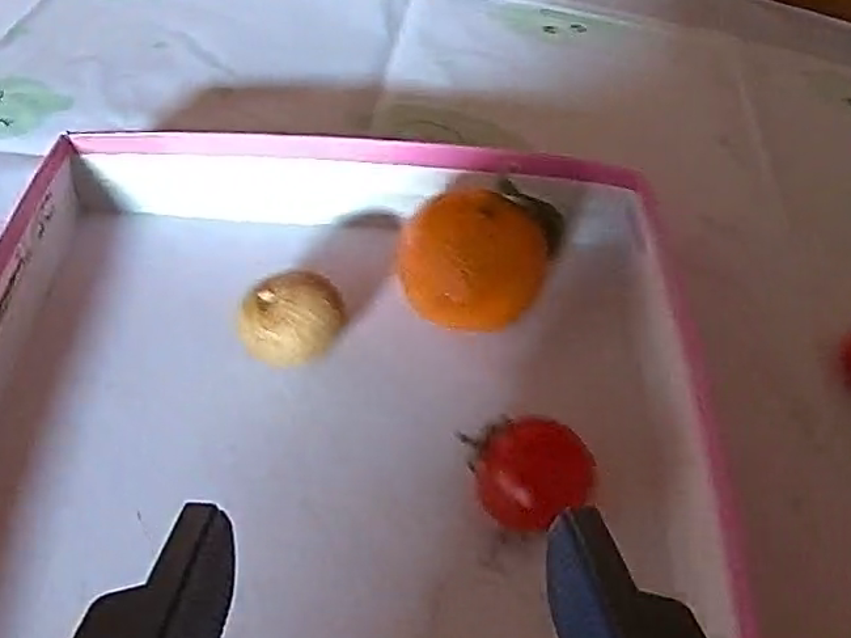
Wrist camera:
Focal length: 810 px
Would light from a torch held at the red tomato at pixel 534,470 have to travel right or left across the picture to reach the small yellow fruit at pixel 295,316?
Left.
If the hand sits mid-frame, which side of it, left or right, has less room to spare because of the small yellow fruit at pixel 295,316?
Left.
